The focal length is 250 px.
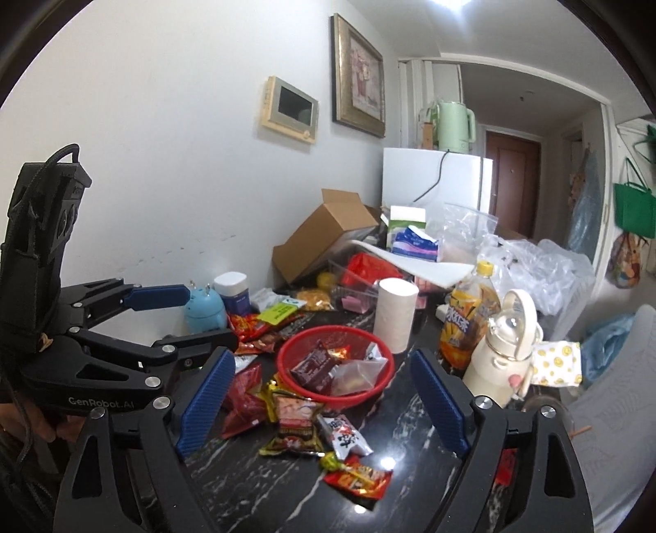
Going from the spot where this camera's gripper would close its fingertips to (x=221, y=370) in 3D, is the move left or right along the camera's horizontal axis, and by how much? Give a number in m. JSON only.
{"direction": "left", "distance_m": 0.045}

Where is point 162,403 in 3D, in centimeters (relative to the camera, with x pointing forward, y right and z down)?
(6.7, -5.6, 4.3)

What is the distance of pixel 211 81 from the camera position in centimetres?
38.2

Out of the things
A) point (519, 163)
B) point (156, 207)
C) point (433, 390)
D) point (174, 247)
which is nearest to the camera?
point (433, 390)

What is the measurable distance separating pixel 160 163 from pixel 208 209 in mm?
155

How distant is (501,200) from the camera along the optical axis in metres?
2.913

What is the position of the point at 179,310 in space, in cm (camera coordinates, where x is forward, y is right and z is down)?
(47.7, -30.8, 6.6)

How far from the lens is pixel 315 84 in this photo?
25.89 inches

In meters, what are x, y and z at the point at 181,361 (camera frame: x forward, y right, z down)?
(0.107, -0.071, 0.041)

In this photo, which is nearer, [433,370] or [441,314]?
[433,370]

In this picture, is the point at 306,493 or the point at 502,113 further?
the point at 502,113

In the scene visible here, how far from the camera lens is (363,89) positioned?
0.830m

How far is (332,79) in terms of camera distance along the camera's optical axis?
28.24 inches

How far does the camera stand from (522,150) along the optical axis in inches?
94.81

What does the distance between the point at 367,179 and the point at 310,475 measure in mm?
1171

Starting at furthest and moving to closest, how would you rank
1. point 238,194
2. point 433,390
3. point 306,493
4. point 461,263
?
point 461,263 → point 238,194 → point 306,493 → point 433,390

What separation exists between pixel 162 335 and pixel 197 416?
18.95 inches

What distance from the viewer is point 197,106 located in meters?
0.383

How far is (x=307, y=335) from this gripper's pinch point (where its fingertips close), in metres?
0.320

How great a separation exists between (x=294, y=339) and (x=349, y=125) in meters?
0.840

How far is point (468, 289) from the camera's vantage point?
15.06 inches

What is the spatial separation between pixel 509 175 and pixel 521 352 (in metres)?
3.826

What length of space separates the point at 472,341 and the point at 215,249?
55.5 cm

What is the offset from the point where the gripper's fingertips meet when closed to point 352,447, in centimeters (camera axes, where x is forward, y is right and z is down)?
(12.9, 3.5, 16.7)

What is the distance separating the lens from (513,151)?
2.505 metres

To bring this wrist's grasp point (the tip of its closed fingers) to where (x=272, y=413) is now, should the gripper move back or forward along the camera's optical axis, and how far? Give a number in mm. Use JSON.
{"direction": "forward", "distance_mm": 180}

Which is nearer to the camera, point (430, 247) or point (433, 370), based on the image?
point (433, 370)
